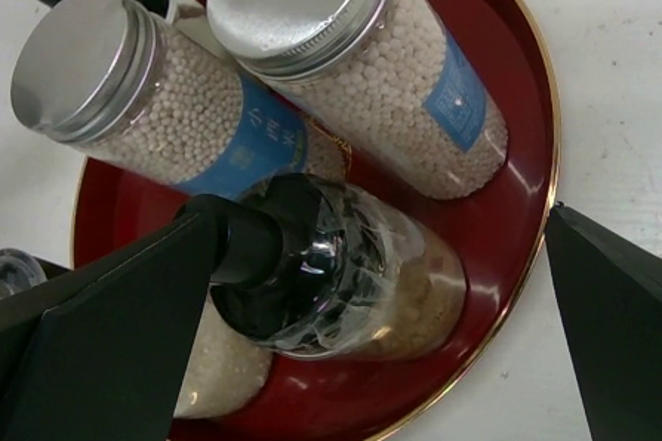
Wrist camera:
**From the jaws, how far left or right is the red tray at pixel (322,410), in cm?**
left 3.1

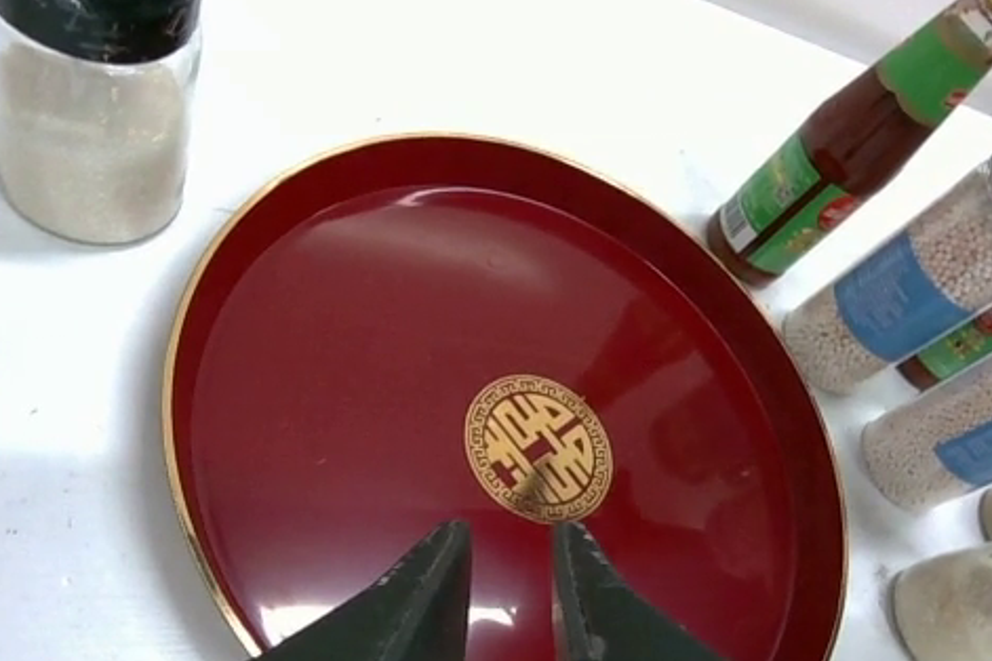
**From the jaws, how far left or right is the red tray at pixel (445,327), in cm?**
left 3.4

